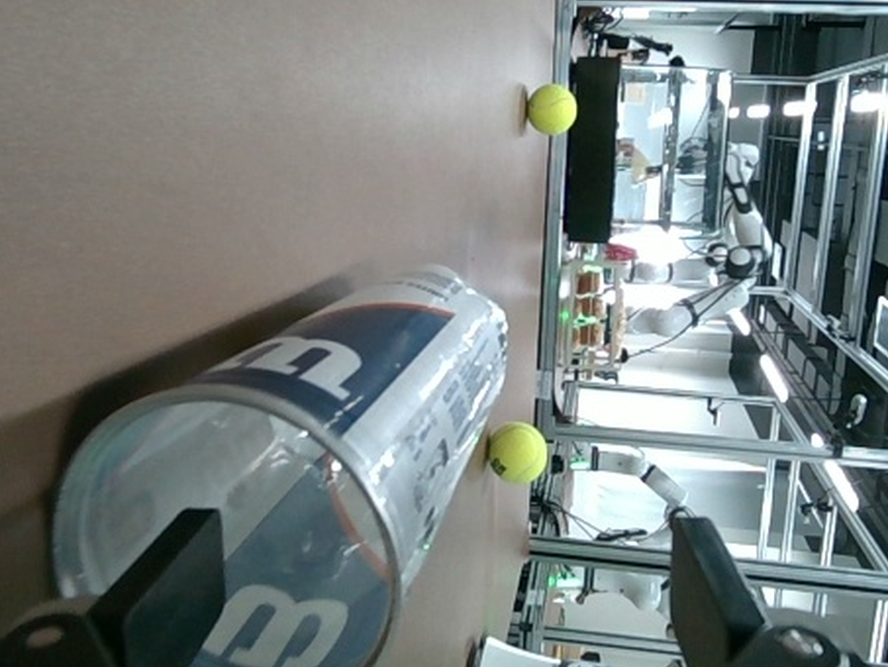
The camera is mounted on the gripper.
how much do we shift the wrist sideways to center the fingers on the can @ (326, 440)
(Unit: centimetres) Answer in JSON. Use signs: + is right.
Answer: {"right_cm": -2.6}
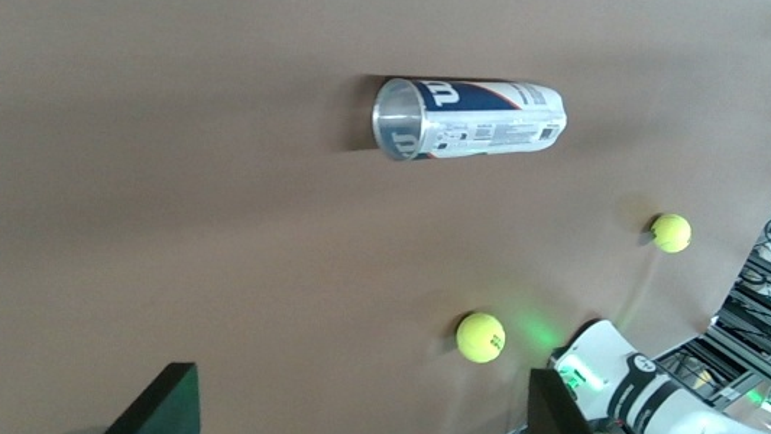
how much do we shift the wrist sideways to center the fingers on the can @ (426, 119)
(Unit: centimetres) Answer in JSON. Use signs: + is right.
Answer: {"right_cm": 3.3}
